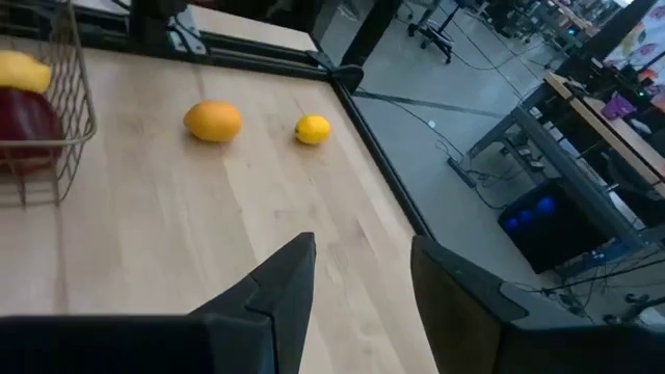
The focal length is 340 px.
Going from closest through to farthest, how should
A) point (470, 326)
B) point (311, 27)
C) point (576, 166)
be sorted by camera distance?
point (470, 326), point (311, 27), point (576, 166)

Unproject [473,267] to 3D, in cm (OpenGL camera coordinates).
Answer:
(3.2, -1.9, -7.9)

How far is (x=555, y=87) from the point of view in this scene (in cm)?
233.4

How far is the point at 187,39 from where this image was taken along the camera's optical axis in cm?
56.2

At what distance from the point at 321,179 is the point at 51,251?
14.13 inches

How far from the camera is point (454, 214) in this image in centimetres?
222.2

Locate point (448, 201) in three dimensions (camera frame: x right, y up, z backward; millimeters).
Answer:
(760, -83, -2276)

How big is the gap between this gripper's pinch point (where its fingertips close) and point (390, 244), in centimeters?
45.9

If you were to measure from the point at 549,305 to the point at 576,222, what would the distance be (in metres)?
2.514

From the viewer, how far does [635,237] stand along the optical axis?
2.054m

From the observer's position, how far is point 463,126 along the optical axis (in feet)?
10.430

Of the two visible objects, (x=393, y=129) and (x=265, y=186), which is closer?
(x=265, y=186)

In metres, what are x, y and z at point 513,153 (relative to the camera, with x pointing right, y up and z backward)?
(1.464, 0.293, -2.759)

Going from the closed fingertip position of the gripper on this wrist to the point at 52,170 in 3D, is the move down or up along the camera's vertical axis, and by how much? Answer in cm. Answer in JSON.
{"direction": "up", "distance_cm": 3.7}

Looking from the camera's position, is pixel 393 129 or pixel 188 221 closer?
pixel 188 221

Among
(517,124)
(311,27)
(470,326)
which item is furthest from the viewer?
(517,124)

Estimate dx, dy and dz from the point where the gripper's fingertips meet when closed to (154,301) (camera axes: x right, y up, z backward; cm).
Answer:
(-19.6, -9.7, -23.2)

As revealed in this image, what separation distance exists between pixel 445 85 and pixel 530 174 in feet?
4.547

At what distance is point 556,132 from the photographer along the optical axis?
261.2 centimetres

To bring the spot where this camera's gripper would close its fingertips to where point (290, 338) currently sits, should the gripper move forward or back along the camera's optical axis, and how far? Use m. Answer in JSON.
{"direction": "back", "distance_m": 0.037}

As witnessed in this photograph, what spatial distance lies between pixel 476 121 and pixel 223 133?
3.365m

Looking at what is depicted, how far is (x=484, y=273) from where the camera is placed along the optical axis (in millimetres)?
76

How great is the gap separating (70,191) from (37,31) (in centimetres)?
25.9

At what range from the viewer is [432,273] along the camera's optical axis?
8.8 cm

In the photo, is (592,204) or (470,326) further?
(592,204)

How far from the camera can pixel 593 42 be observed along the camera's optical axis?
150.52 inches
